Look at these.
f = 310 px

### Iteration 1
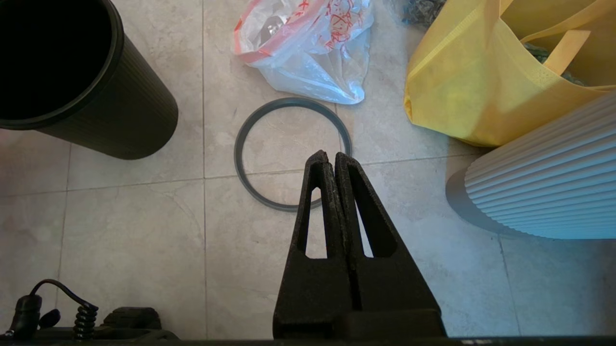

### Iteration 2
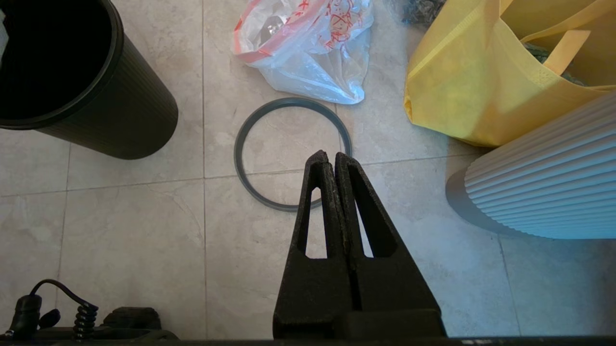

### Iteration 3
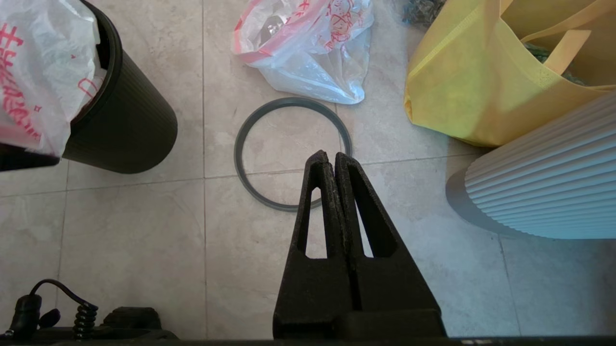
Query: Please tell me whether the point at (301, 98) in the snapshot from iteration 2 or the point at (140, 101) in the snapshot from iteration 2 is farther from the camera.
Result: the point at (301, 98) in the snapshot from iteration 2

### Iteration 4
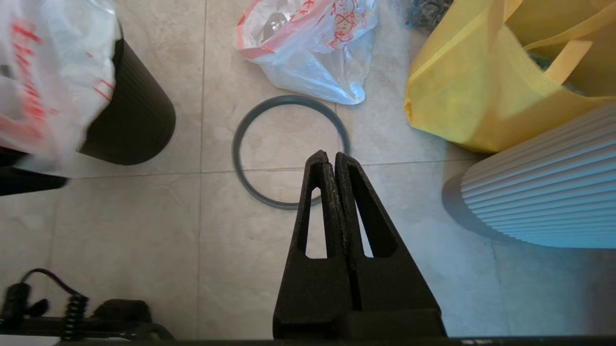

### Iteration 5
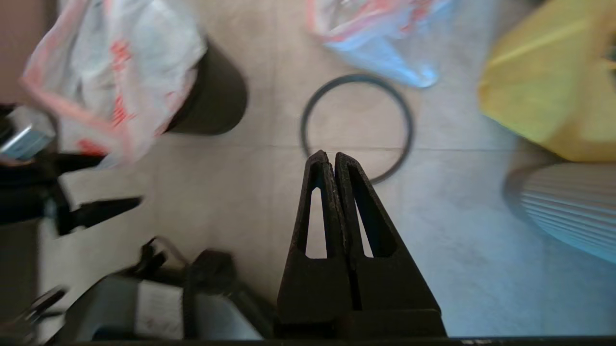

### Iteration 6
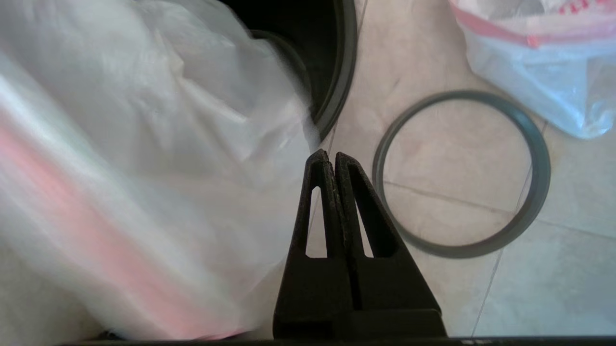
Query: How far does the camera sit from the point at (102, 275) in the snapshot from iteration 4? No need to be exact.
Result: approx. 0.62 m
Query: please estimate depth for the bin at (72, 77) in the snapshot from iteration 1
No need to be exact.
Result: approx. 0.62 m
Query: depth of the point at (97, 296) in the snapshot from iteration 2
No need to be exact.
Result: approx. 0.62 m
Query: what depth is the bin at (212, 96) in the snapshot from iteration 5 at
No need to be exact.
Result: approx. 0.58 m
